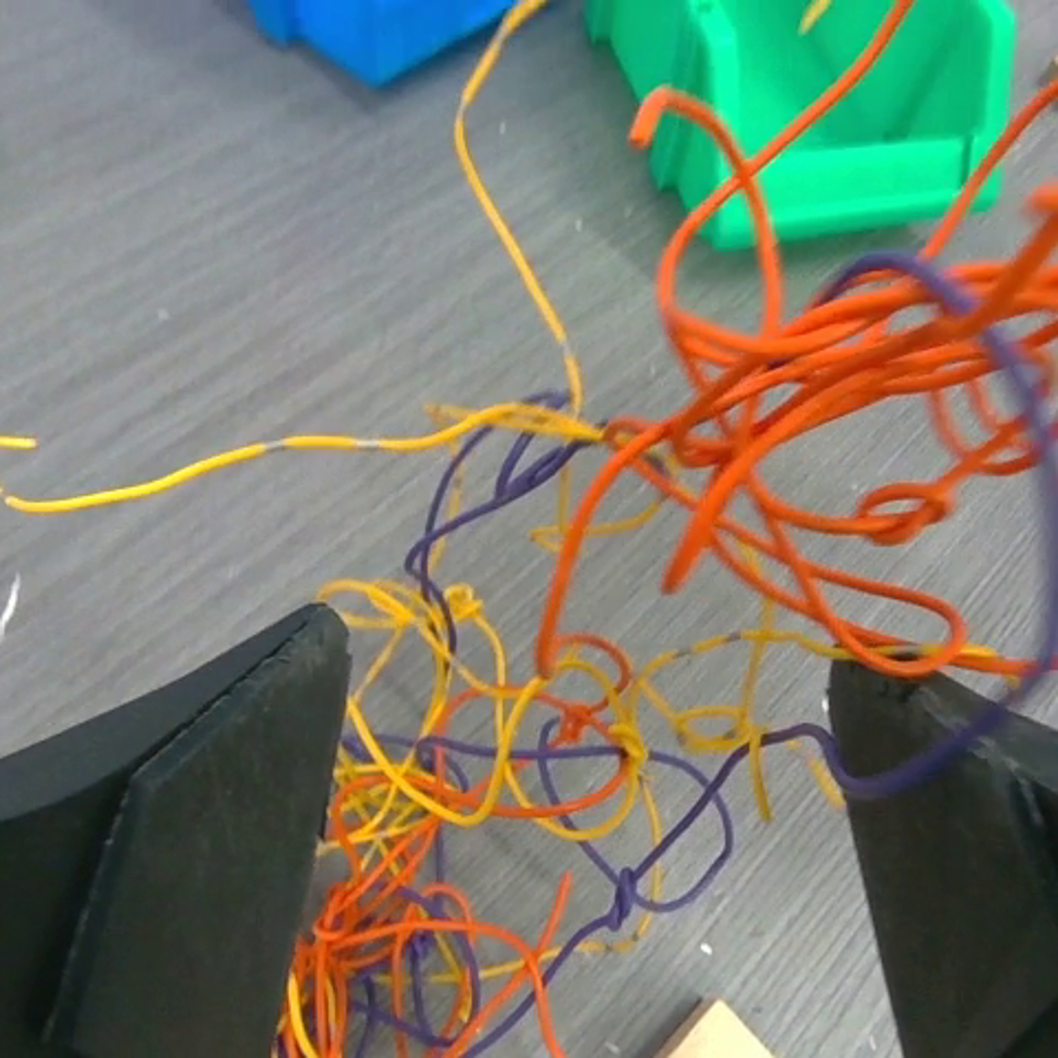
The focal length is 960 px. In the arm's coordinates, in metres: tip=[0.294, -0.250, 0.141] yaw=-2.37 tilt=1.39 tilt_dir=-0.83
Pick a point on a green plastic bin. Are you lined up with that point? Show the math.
Green plastic bin: pixel (871, 175)
Where the gripper would land if lowered vertically: (530, 830)
Error right in the picture ≈ 0.114 m
Error up in the picture ≈ 0.226 m
Picture right, in the arm's axes = (cos(yaw), sin(yaw)) = (cos(-2.37), sin(-2.37)) = (-0.717, -0.697)
Picture up, in the arm's axes = (-sin(yaw), cos(yaw)) = (0.697, -0.717)
Move = error right * picture right + error up * picture up = 0.114 * (-0.717, -0.697) + 0.226 * (0.697, -0.717) = (0.076, -0.241) m
Target = tip + move = (0.294, -0.250) + (0.076, -0.241) = (0.370, -0.491) m
Length of the move = sqrt(0.076^2 + (-0.241)^2) = 0.253 m
Lined up (within 0.02 m)? 0.253 >= 0.02, so no
